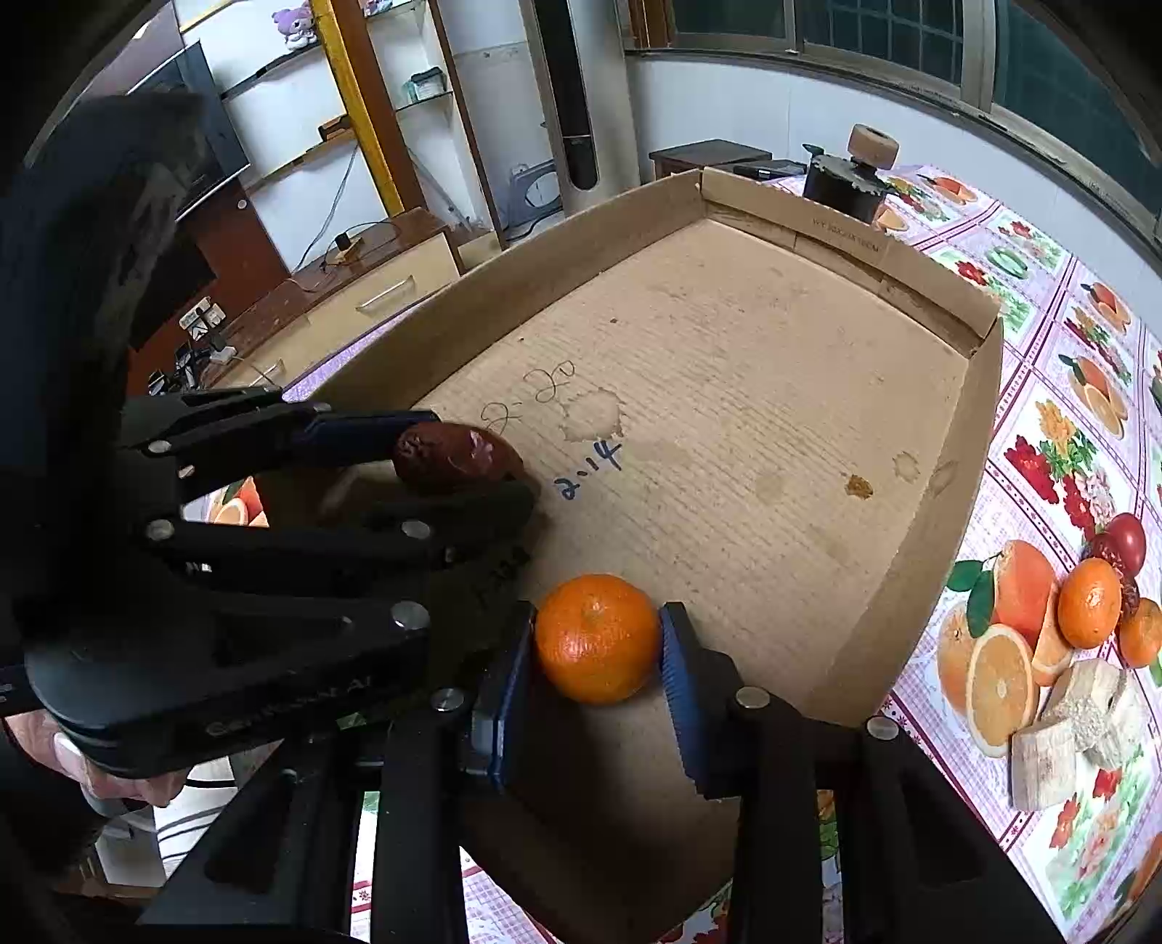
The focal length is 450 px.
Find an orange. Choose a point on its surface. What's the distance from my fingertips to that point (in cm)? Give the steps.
Where the fingertips would meet: at (595, 623), depth ≈ 12.9 cm
Orange: at (599, 634), depth ≈ 10.2 cm
Ahead = object depth - fingertip depth = 10.2 - 12.9 = -2.7 cm
Right of the fingertips ≈ 0.1 cm
Down from the fingertips ≈ -0.5 cm
Straight-line distance = sqrt(ahead^2 + right^2 + down^2) = sqrt((-2.7)^2 + 0.1^2 + (-0.5)^2) = 2.7 cm
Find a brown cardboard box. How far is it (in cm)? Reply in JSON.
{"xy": [792, 378], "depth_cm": 17.2}
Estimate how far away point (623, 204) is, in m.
0.20
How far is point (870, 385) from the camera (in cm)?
16.7
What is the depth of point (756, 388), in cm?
17.1
